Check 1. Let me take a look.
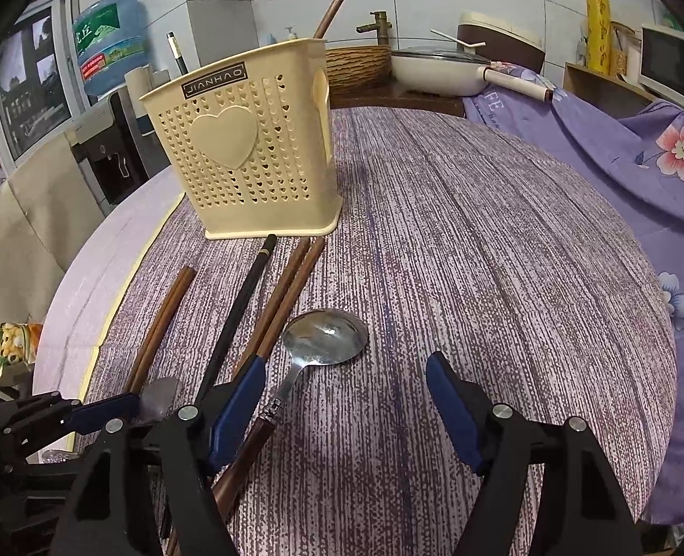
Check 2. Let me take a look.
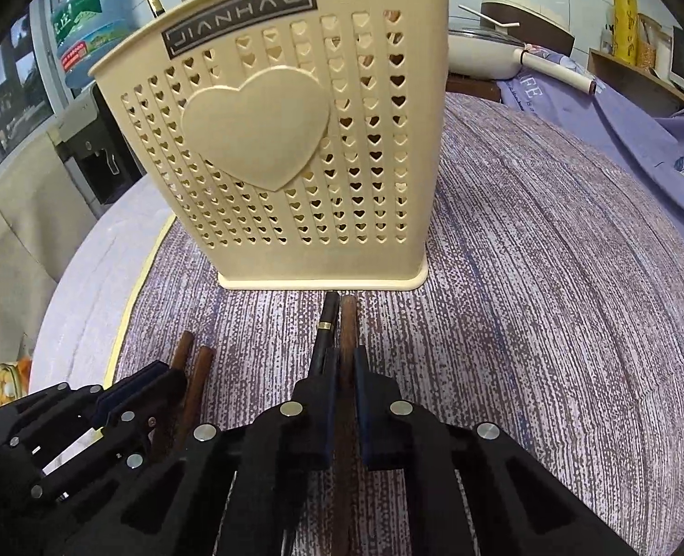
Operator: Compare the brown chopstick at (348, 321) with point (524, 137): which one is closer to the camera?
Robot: the brown chopstick at (348, 321)
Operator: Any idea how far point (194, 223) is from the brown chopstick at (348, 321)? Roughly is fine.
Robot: 4 inches
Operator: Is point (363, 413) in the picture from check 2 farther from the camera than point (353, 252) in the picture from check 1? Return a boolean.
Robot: false
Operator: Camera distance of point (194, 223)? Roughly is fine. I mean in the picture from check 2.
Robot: 5 inches
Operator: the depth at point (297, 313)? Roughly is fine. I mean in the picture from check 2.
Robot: 6 inches
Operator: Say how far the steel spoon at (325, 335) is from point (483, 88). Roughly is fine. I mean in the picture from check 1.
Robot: 29 inches
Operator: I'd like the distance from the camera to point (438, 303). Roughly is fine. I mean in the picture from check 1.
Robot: 7 inches
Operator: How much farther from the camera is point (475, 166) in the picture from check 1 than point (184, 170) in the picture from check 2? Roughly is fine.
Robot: 8 inches
